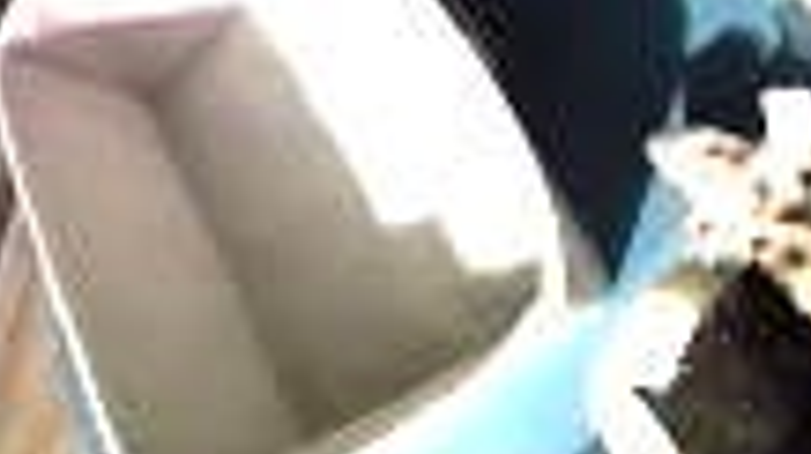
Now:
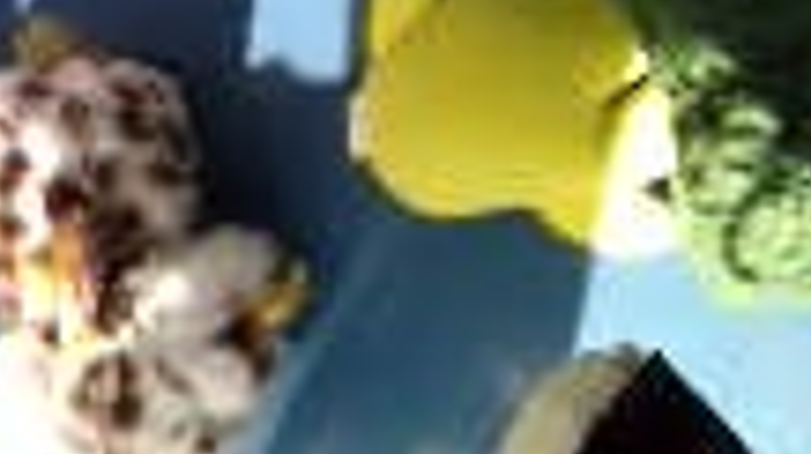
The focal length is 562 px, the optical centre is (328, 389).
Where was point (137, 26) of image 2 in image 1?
hidden
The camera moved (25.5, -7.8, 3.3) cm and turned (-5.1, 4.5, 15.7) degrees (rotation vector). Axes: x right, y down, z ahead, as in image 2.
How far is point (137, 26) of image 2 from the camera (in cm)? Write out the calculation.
Match in image 1: hidden, so can't triangulate
Depth ≈ 19.1 cm
